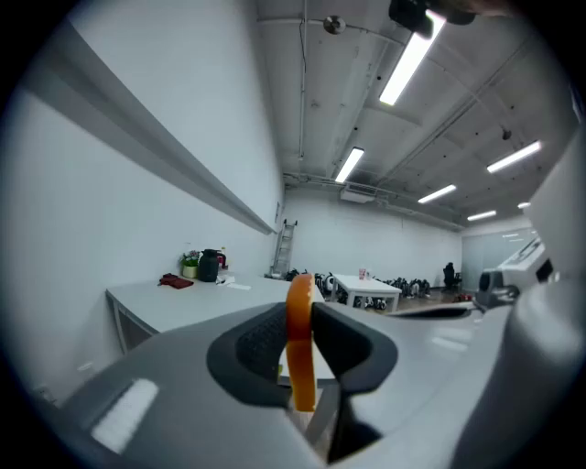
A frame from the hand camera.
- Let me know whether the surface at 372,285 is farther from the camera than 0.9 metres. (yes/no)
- Yes.
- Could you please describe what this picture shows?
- A wide-angle view from a gripper shows its dark jaws around an orange object, with white tables, a ladder and many dark items in a large white room beyond.
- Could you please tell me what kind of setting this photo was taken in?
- It was taken in a large indoor room with white walls and strip lights on the ceiling.
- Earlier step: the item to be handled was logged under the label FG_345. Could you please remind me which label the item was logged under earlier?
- FG_345
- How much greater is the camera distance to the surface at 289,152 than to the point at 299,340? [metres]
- 2.45 metres.
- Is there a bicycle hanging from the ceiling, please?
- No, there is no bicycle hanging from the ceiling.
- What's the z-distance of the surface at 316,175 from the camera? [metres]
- 3.39 metres.
